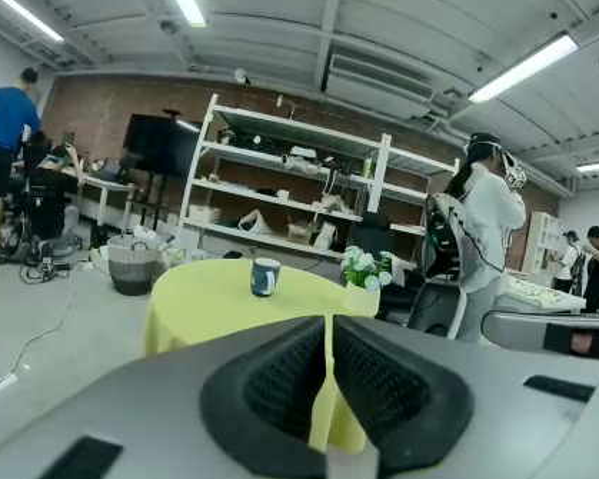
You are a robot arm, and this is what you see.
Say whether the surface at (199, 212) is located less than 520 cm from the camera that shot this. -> Yep.
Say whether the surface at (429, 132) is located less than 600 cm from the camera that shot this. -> Yep.
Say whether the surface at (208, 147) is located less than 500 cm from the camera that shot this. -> Yep.
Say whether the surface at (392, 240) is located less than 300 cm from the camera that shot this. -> Yep.
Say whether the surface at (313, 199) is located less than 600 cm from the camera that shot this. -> Yep.
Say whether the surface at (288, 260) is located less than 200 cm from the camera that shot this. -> Nope.
